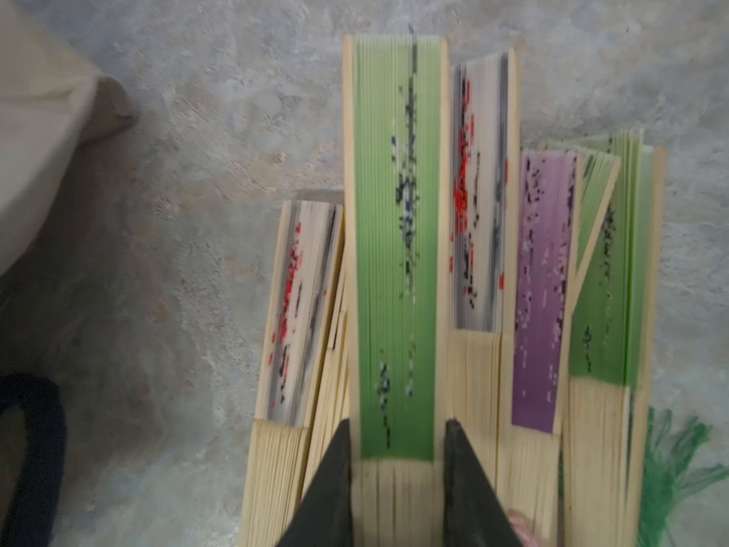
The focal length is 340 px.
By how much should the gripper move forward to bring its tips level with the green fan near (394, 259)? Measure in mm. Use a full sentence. Along where the gripper points, the separation between its tips and the green fan near (394, 259) is 10mm.
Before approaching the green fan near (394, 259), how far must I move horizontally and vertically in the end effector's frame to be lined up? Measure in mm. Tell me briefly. Go 5mm left and 49mm up.
